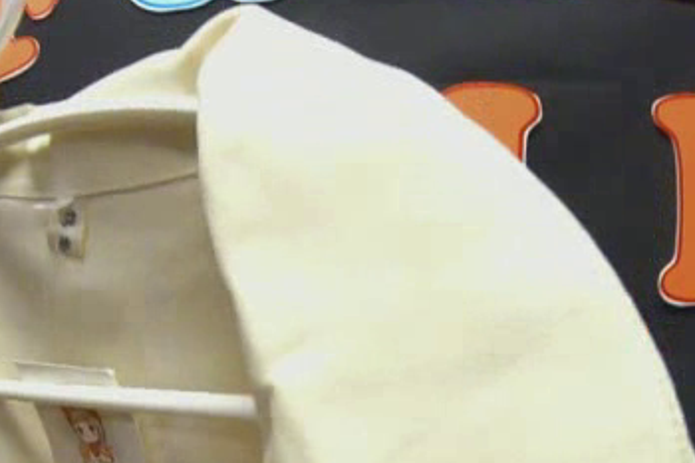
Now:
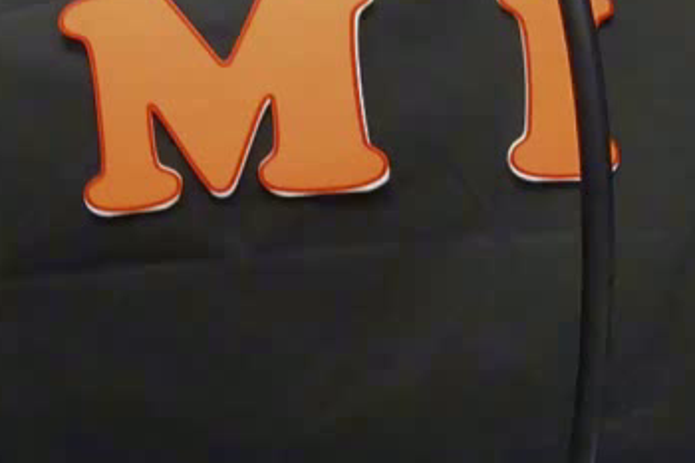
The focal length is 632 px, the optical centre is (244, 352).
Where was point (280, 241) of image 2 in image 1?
hidden
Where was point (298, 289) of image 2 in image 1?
hidden
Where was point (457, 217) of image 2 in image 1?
hidden
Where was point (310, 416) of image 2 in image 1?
out of view
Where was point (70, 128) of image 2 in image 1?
hidden
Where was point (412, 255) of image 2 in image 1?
hidden
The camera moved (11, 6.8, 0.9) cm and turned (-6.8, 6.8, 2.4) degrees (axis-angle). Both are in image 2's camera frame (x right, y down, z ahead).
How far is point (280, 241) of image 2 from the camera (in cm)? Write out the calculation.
Same point in image 1: hidden, so can't triangulate
Depth ≈ 74.5 cm
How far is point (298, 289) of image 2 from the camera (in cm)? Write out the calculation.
Same point in image 1: hidden, so can't triangulate
Depth ≈ 76.7 cm
